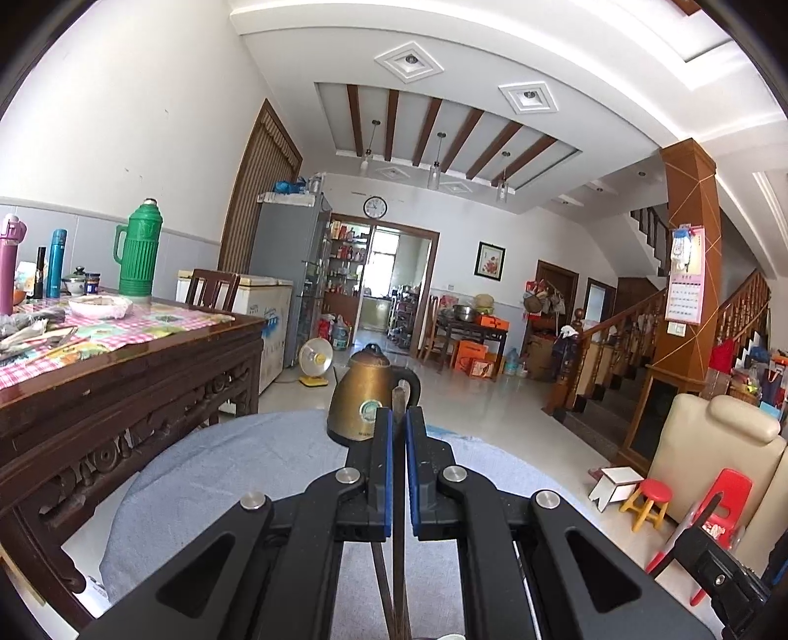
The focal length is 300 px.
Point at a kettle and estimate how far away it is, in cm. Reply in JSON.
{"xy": [365, 390], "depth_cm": 65.3}
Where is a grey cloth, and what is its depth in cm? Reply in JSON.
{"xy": [275, 454], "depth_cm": 55.1}
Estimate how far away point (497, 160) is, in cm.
312.3
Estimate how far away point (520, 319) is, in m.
4.91
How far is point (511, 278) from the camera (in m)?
4.82
